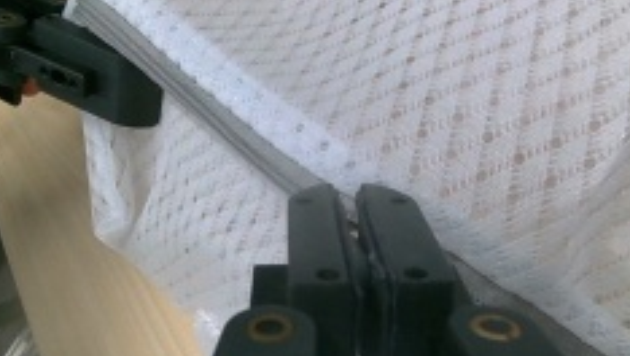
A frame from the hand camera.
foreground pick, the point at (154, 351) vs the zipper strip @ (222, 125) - the zipper strip @ (222, 125)
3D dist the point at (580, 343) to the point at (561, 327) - 0.5 cm
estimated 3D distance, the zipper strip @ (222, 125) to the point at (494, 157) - 6.6 cm
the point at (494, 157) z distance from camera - 14.4 cm
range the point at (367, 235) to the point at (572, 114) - 7.7 cm
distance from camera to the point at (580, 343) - 10.9 cm
